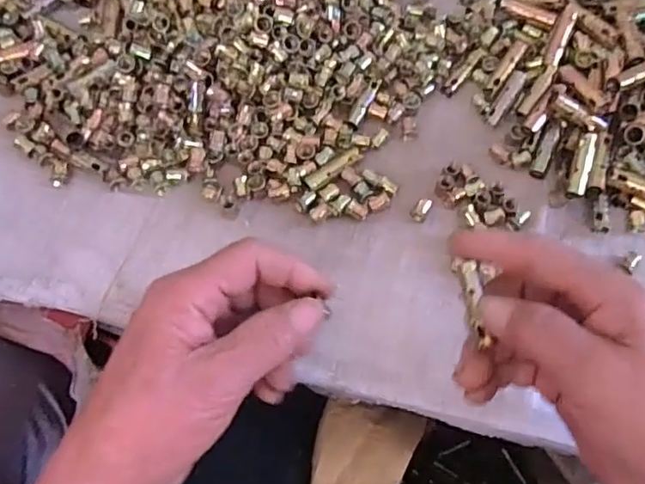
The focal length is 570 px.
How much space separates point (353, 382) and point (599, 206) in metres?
0.187

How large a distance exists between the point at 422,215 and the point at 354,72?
0.112 m

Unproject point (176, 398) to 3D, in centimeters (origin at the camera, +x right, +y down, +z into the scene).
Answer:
(-5.6, 6.0, 22.9)

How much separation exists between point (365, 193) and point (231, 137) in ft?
0.313

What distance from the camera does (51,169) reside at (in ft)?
1.221

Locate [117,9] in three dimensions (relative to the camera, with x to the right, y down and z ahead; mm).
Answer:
(-146, -168, 416)

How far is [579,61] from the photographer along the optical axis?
1.185ft

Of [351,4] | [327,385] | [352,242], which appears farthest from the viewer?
[351,4]

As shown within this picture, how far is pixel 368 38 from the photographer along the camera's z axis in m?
0.389

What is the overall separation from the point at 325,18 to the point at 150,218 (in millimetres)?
179

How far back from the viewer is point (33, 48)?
40.5 centimetres

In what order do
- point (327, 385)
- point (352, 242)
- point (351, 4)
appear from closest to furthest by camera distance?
point (327, 385) → point (352, 242) → point (351, 4)

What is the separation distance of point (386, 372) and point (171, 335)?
0.436ft

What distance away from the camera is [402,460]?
0.337 meters

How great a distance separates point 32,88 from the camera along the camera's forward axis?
15.50 inches

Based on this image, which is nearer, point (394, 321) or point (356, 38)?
point (394, 321)

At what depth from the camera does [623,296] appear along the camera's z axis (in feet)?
0.782

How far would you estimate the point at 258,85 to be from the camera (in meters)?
0.375

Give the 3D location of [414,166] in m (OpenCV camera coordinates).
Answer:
(0.061, -0.050, 0.366)

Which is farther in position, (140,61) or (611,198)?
(140,61)

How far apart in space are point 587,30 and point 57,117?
1.167 feet

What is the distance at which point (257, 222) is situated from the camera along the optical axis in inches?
14.34

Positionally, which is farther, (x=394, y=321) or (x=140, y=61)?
(x=140, y=61)
